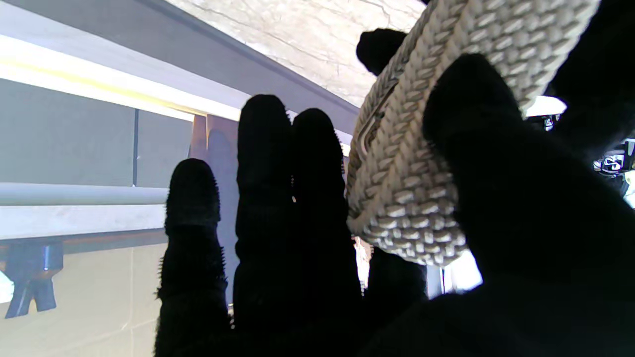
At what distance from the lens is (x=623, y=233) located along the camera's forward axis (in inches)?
1.72

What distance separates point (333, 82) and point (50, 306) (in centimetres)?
53.5

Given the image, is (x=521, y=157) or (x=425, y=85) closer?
(x=521, y=157)

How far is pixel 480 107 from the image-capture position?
0.068 m

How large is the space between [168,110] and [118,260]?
6.83 inches

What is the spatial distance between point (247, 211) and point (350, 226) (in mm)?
38

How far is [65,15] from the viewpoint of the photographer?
0.259m

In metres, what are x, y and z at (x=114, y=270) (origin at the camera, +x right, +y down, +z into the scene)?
(-0.195, 0.088, 0.258)

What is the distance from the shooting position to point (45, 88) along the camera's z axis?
23.9cm

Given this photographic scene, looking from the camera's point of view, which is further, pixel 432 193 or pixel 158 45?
pixel 158 45

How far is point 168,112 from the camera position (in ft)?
1.057

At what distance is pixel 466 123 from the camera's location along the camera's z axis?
0.220 feet

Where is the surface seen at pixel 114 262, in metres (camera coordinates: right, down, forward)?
(-0.195, 0.081, 0.259)

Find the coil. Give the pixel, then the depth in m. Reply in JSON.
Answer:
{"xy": [402, 164], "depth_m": 0.088}

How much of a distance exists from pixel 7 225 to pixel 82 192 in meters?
0.054

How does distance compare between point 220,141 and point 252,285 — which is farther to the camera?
point 220,141

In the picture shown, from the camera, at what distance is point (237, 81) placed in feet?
1.362

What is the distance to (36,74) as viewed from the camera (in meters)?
0.235
